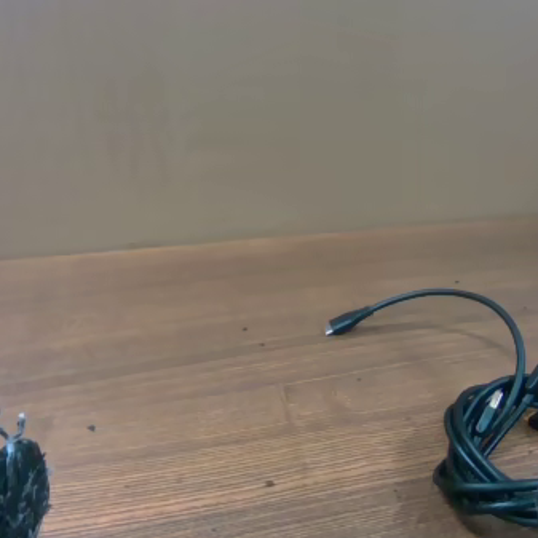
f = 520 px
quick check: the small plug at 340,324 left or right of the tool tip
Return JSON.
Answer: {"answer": "right"}
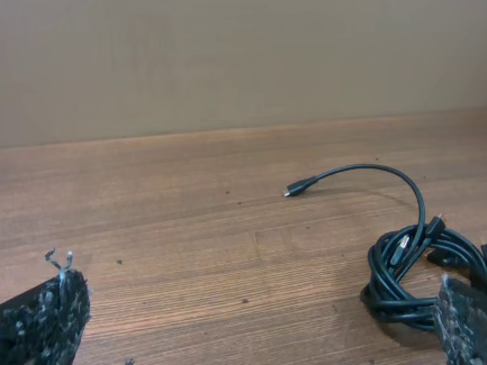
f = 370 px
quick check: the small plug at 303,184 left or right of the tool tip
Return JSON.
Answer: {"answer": "right"}
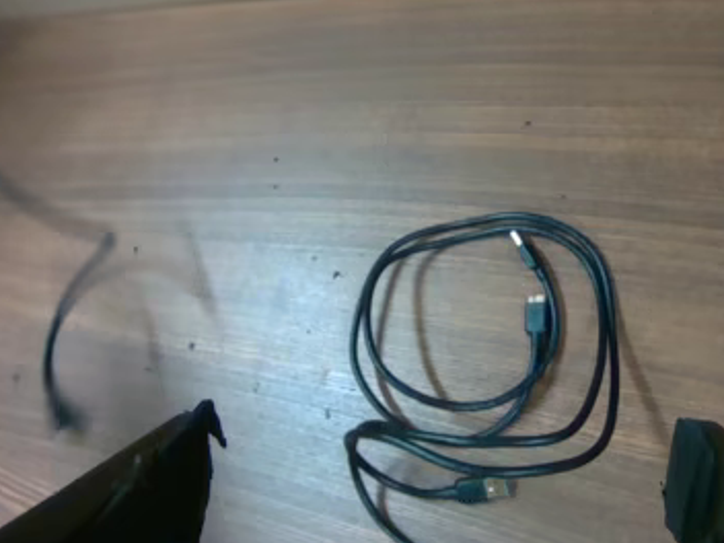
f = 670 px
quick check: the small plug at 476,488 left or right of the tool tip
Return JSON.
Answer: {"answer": "right"}
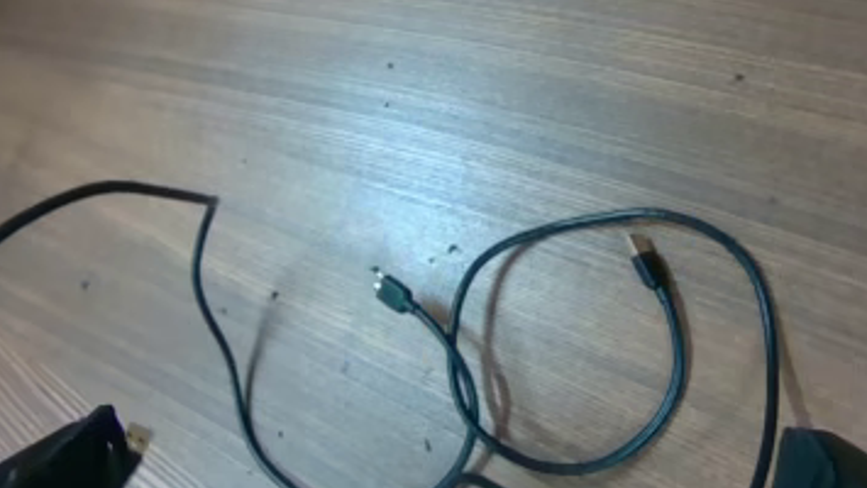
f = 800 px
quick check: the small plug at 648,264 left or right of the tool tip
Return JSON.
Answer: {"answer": "right"}
